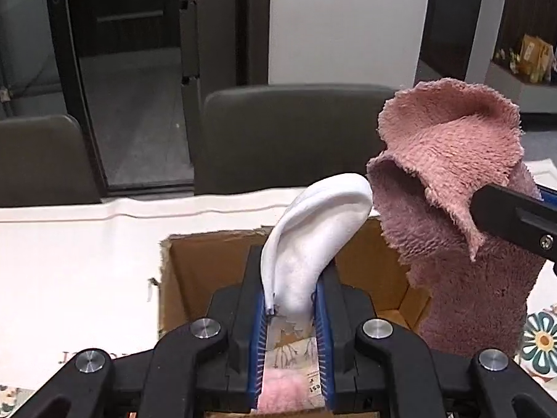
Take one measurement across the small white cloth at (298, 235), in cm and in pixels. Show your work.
Actual size ≈ 1.8 cm
Edges: (276, 224), (334, 255)
Apparent size = √((334 − 276)² + (255 − 224)²) = 66 px
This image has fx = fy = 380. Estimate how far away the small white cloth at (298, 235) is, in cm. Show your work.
Distance = focal length × actual size ÷ apparent size = 380 × 1.8 ÷ 66 = 10.4 cm
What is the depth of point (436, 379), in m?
0.06
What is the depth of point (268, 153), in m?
0.60
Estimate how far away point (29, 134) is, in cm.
49.4
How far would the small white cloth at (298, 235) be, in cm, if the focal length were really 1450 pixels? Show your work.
Distance = focal length × actual size ÷ apparent size = 1450 × 1.8 ÷ 66 = 39.5 cm
